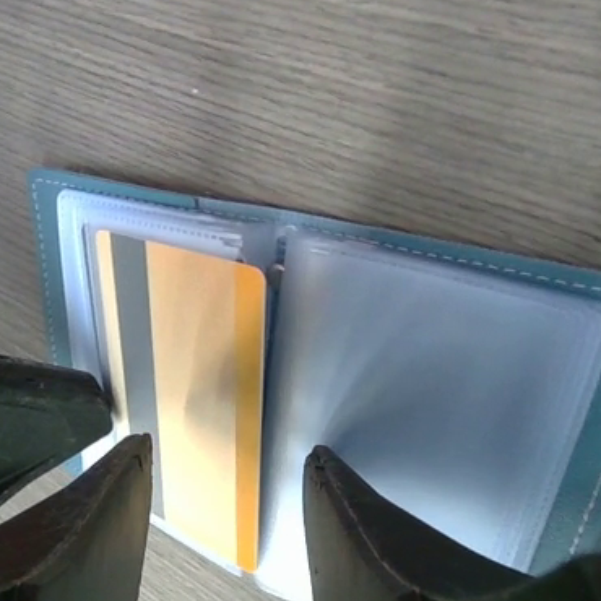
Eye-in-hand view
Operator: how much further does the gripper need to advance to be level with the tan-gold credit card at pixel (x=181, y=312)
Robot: Approximately 27 millimeters
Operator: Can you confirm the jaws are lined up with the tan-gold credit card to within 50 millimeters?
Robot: Yes
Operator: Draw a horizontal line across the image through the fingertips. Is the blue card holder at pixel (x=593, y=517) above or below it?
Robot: Below
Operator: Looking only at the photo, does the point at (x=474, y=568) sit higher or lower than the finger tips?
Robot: Lower
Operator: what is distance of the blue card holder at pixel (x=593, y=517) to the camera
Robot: Approximately 125 millimeters
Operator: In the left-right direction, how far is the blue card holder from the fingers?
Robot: Right by 73 millimeters
